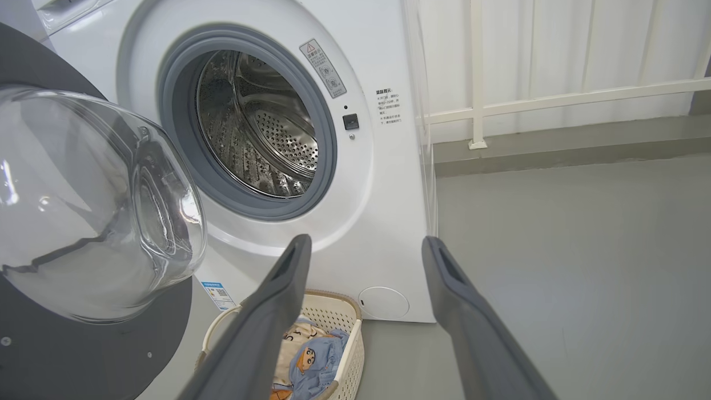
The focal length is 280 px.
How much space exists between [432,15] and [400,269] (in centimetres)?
92.0

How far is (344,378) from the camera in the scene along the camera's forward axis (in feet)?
1.327

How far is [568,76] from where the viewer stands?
962 millimetres

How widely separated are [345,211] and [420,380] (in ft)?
1.124

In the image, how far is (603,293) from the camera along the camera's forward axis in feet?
1.874

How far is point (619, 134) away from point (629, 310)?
809 millimetres

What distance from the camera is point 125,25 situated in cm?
39.5

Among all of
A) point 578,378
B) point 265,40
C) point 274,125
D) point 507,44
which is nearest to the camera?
point 265,40

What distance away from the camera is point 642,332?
0.482m

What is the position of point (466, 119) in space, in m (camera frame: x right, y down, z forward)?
(0.450, -0.328, 1.119)

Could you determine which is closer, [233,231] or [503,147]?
[233,231]

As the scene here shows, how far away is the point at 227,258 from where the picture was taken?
61.3 cm

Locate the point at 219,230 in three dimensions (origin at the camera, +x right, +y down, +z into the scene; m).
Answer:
(-0.291, 0.064, 0.589)

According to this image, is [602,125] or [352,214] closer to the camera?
[352,214]

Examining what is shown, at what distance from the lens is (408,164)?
40.0 cm

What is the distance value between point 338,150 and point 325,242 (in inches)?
7.46

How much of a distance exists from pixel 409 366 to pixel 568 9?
1.161m

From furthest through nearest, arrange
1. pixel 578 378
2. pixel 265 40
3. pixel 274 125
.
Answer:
pixel 274 125 > pixel 578 378 > pixel 265 40

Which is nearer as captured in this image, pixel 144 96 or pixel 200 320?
pixel 144 96

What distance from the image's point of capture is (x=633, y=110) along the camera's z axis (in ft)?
3.298

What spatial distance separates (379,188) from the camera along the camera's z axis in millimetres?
432

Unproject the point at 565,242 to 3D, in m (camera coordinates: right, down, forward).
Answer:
(0.559, 0.112, 0.726)

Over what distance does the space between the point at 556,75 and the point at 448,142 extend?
17.56 inches
